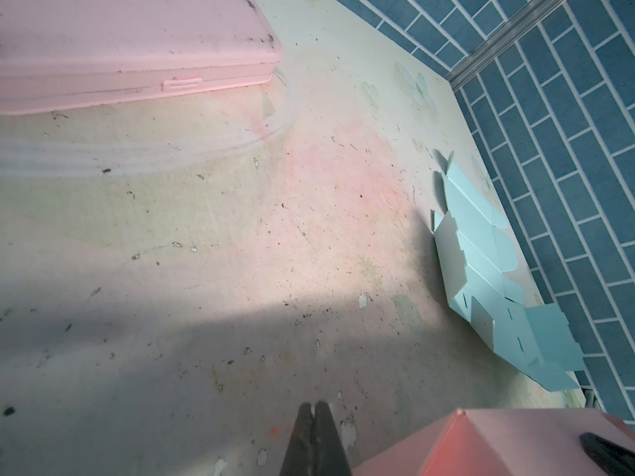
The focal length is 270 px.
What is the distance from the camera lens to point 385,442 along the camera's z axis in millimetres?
189

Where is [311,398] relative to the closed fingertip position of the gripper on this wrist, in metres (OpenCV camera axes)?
(-0.001, 0.040, 0.077)

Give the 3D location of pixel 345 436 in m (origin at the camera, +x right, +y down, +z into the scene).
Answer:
(0.019, 0.125, 0.171)

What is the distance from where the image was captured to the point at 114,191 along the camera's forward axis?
144mm

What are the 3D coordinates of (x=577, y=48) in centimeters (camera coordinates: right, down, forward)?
(51.7, -34.9, 57.7)

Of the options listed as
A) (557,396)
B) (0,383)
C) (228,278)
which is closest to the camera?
(0,383)

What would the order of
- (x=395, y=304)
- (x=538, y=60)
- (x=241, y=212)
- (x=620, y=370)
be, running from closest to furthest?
1. (x=241, y=212)
2. (x=395, y=304)
3. (x=620, y=370)
4. (x=538, y=60)

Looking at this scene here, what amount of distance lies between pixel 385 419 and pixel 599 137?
0.687 m

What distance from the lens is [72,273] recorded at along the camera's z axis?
0.120m

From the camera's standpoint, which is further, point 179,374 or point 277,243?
point 277,243

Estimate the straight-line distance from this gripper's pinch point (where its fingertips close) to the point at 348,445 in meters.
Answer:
0.111

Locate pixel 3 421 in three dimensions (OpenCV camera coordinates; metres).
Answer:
(-0.116, 0.063, 0.091)

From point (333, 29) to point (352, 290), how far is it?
346mm

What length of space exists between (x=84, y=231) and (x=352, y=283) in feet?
0.591

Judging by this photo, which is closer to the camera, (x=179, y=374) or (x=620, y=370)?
(x=179, y=374)

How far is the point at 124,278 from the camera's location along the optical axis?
131 millimetres

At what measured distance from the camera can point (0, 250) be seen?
10.9 cm

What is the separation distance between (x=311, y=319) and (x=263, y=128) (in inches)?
6.01

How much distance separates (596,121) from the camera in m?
0.555

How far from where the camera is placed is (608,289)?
1.766 ft

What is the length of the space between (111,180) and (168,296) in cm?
6.7

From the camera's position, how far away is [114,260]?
131mm

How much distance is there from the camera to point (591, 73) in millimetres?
562

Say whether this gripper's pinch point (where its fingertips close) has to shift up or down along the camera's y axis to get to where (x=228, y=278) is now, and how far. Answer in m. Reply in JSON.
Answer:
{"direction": "up", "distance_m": 0.034}

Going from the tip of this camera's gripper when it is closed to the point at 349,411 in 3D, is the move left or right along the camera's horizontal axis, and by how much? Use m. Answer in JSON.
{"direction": "right", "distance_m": 0.025}

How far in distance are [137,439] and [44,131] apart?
147 millimetres
